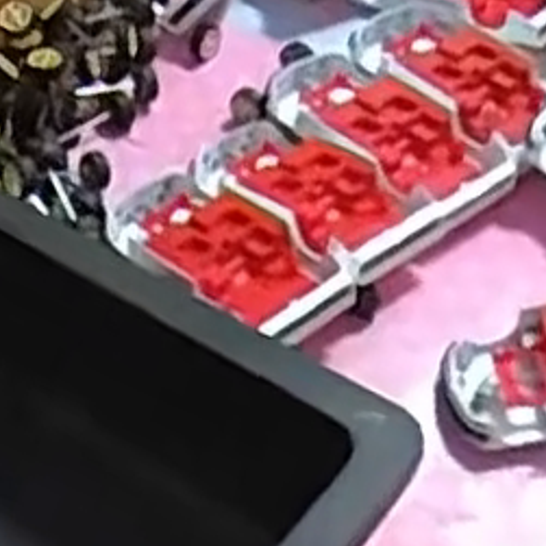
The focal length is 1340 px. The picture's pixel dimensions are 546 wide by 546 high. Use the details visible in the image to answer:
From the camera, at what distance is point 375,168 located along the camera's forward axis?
60.7cm

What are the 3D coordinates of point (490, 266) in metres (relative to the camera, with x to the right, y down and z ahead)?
(0.096, -0.003, 0.603)

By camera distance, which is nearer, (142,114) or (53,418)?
(53,418)

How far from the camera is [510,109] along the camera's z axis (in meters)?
0.648

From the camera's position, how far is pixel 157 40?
724 millimetres

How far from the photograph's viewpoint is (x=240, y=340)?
448 millimetres

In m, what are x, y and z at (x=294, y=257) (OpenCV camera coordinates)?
(0.009, -0.007, 0.571)

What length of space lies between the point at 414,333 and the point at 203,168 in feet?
0.454

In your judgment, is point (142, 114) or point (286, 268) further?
point (142, 114)

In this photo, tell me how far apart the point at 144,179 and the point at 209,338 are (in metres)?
0.217

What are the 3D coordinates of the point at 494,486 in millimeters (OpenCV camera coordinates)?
(83, 80, 519)

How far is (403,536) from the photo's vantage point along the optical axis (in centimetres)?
50.3

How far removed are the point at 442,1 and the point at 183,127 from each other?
0.502ft

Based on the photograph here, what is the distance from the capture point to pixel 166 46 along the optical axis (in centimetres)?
72.4

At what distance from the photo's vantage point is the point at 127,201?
630mm

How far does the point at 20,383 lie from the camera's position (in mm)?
563

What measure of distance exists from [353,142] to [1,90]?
17.6 centimetres

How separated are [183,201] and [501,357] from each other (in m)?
0.165

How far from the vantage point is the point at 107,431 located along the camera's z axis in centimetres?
53.7

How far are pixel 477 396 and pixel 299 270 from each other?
0.090m
